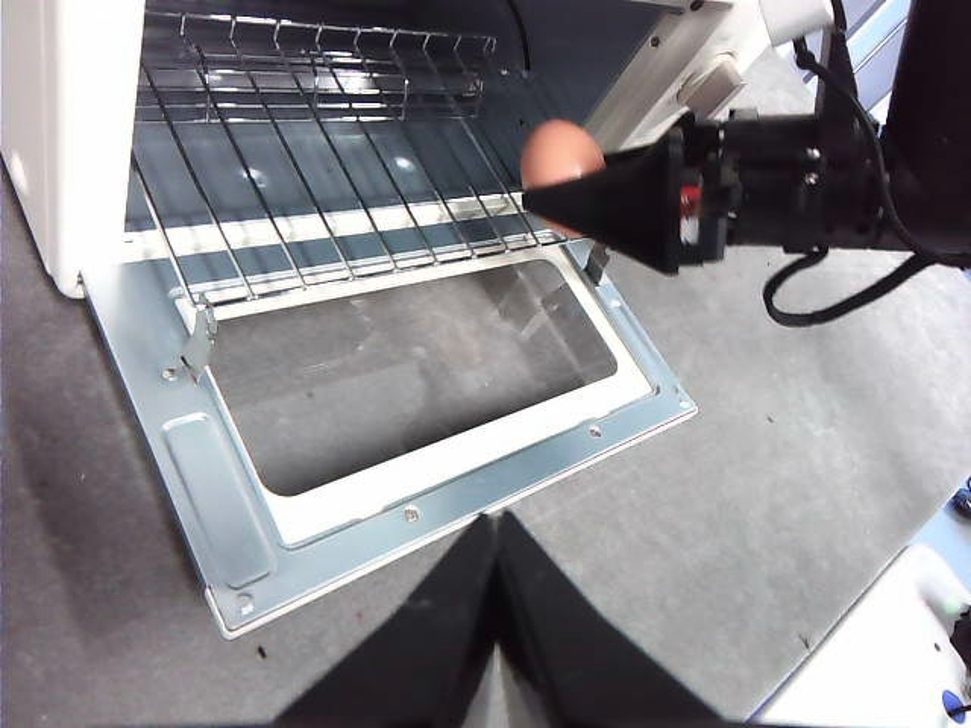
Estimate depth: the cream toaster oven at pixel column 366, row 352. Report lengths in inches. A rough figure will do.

Somewhere near 15 inches.

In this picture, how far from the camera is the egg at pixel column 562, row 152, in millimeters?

Roughly 344 millimeters from the viewpoint.

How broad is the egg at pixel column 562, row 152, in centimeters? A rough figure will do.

Looks like 4 centimeters.

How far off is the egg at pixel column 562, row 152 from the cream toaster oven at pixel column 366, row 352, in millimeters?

Close to 150 millimeters.

